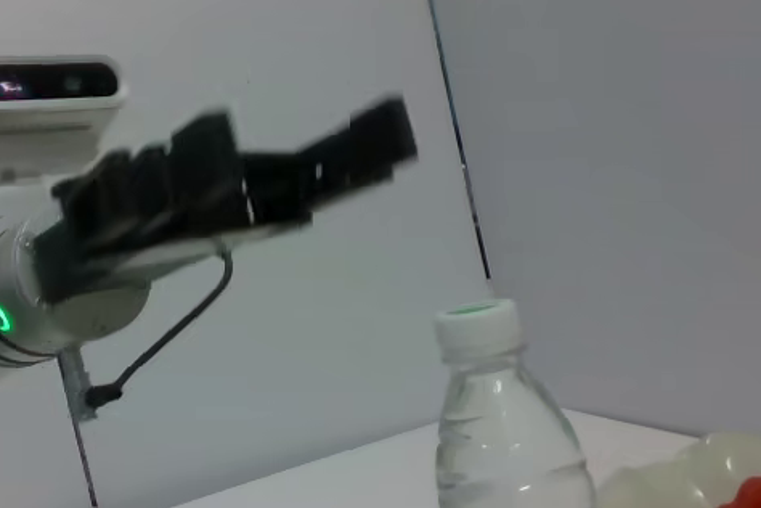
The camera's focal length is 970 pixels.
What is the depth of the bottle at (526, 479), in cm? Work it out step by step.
Actual size ≈ 5.6 cm
Endpoints: (439, 495), (585, 469)
Size in the image = √((585 − 439)² + (495 − 469)²) = 148 px
Distance from the camera = focal length × actual size ÷ size in the image = 970 × 5.6 ÷ 148 = 36.7 cm
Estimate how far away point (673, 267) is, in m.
0.707
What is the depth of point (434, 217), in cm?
90.8
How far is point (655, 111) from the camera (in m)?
0.687
